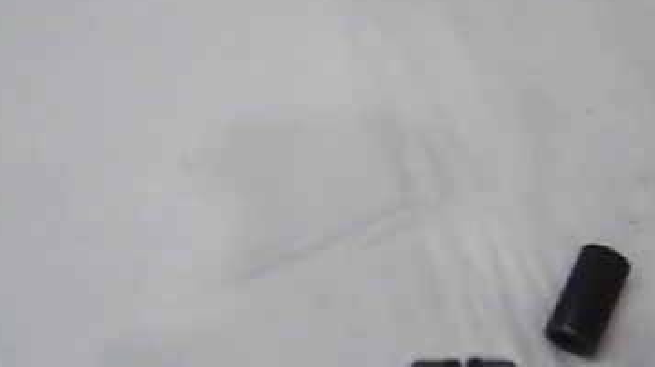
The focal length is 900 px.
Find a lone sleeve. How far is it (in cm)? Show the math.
Pixel: (586, 300)
Edges: (566, 352), (611, 248)
Size in the image = sqrt((611 - 566)**2 + (352 - 248)**2) = 113 px
Real size ~ 3.6 cm
Distance = focal length * real size / size in the image = 900 * 3.6 / 113 = 28.7 cm
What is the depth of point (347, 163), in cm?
31.6
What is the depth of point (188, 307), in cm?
28.9
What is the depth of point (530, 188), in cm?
31.6
